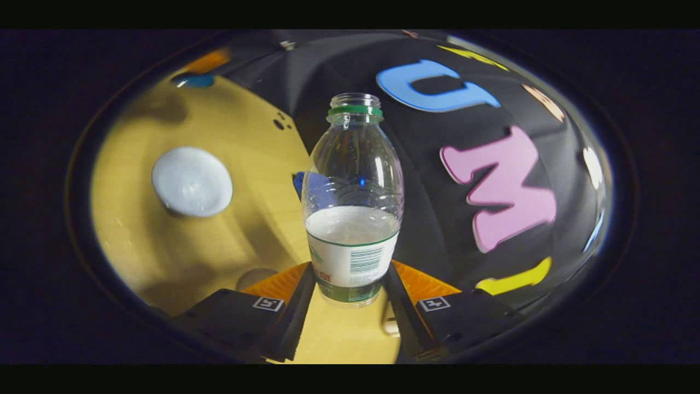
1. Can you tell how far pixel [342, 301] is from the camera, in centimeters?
12.8 cm
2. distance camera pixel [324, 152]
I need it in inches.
3.7 in
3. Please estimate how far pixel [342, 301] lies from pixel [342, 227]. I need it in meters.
0.077 m
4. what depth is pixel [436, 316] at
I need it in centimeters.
6.2 cm
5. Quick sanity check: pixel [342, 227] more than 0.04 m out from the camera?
yes
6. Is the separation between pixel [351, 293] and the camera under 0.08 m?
no
